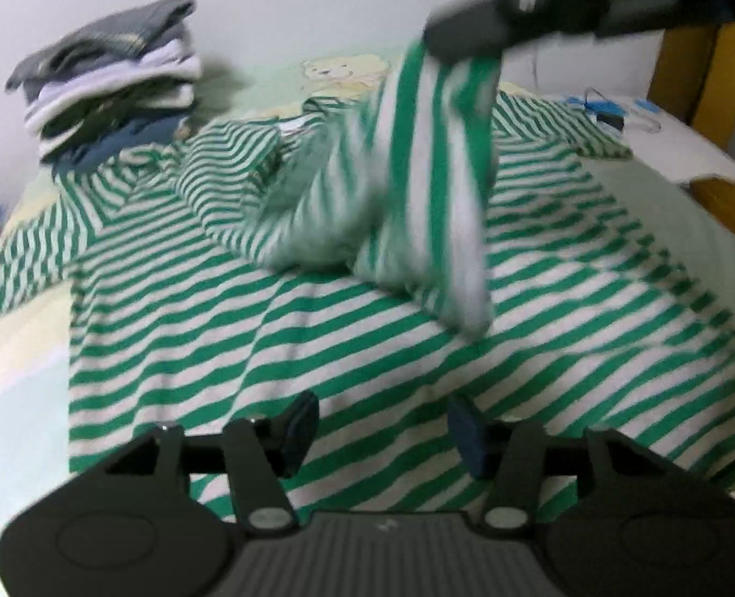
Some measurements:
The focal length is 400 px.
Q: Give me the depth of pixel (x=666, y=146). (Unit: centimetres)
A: 71.2
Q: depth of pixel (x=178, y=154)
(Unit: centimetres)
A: 35.0
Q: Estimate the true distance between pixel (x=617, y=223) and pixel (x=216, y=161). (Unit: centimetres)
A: 34.5
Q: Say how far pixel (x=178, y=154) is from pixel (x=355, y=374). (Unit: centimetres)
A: 30.2
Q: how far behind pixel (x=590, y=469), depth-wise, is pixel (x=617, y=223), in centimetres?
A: 21.2
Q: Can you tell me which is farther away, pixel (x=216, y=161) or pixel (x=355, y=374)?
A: pixel (x=216, y=161)
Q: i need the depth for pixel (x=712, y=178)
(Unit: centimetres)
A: 65.4
